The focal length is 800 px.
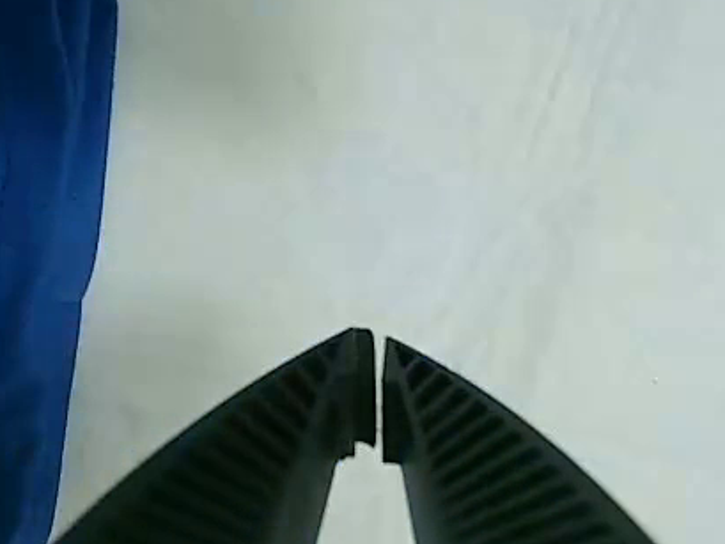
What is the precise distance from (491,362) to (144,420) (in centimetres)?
8.1

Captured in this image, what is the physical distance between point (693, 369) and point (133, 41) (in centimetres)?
14.2

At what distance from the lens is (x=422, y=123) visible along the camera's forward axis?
0.164m

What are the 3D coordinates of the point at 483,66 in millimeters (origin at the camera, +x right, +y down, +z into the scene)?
(24, -42, 160)

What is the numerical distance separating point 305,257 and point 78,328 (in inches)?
2.01

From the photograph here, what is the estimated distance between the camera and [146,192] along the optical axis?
0.562 ft

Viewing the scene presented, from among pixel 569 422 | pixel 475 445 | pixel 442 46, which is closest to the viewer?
pixel 475 445

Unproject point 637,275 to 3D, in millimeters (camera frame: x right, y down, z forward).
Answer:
(61, 1, 175)

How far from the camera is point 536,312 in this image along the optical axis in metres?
0.179

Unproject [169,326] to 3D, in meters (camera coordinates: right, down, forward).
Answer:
(-0.043, 0.012, 0.182)

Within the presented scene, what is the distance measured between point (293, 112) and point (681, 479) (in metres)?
0.127

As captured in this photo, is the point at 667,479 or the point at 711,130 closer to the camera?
the point at 711,130

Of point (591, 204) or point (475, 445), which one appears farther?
point (591, 204)

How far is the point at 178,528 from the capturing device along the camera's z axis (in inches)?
3.57

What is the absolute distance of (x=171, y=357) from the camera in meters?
0.185

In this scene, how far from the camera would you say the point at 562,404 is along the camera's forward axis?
0.187 m

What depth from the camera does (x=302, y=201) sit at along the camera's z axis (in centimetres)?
17.1

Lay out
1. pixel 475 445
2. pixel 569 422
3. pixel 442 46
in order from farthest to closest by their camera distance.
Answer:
pixel 569 422, pixel 442 46, pixel 475 445

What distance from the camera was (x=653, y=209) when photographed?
0.555 ft

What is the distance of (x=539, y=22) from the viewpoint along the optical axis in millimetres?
156

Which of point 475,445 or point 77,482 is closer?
point 475,445

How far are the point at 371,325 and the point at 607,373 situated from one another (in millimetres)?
56

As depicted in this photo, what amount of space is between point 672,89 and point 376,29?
6.2 cm
